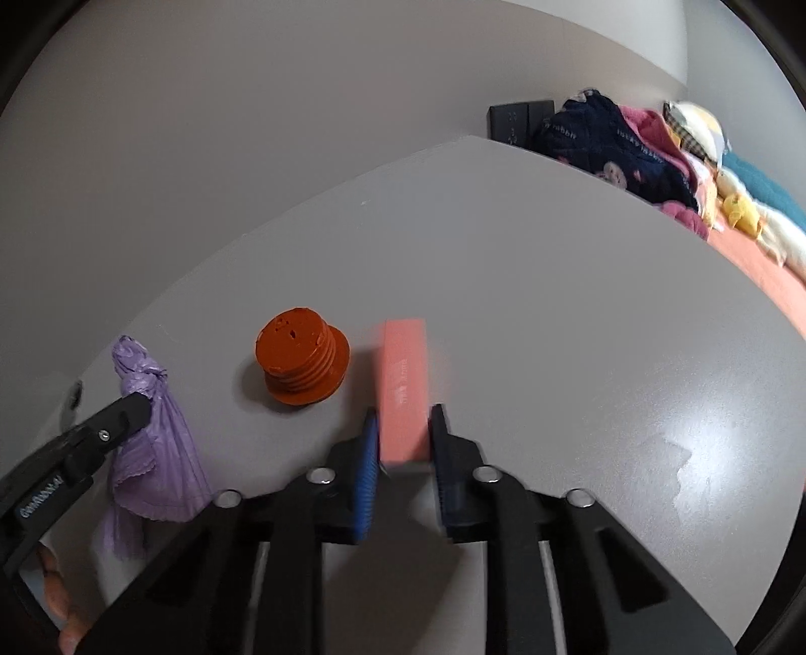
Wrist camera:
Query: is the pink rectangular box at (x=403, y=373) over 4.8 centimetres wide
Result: No
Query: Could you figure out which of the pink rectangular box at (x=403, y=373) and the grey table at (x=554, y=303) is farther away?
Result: The grey table
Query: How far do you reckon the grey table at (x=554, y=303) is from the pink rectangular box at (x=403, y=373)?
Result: 9.6 centimetres
